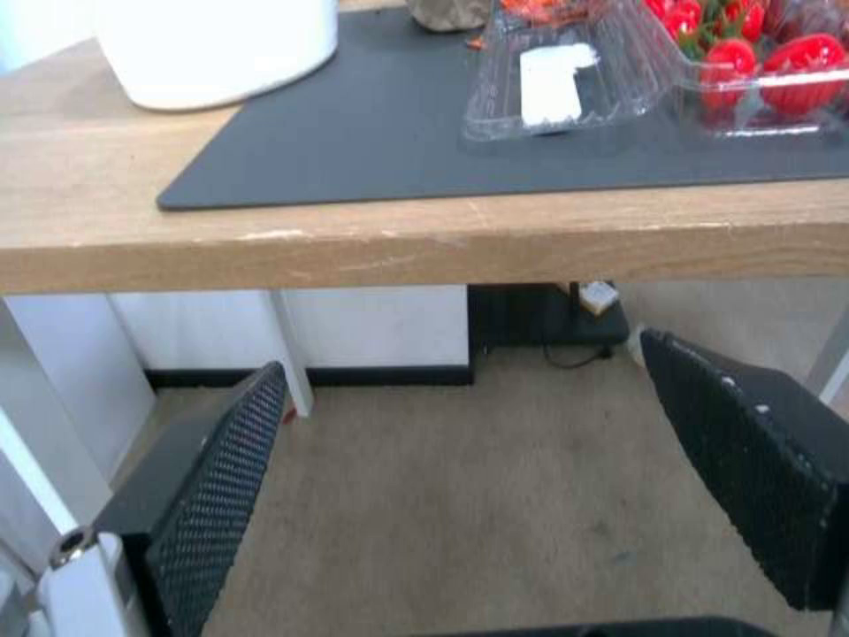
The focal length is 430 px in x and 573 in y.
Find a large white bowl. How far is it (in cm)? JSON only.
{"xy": [178, 54], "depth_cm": 30.9}
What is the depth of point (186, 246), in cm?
21.1
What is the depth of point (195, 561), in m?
0.08
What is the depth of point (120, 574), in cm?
6.5
